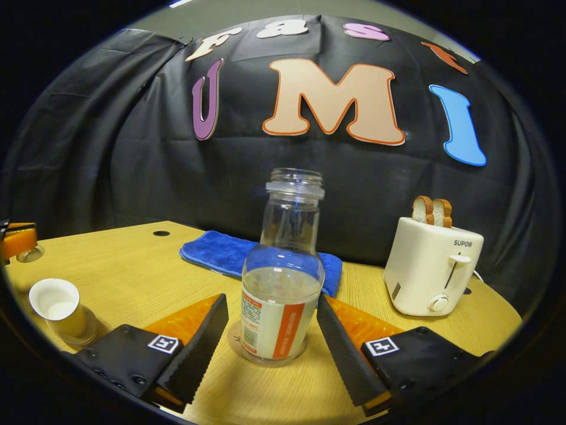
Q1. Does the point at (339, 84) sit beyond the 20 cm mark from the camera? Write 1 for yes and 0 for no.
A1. 1

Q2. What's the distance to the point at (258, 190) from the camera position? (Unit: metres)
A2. 0.512

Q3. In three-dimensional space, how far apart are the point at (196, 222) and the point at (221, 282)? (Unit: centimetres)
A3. 39.5

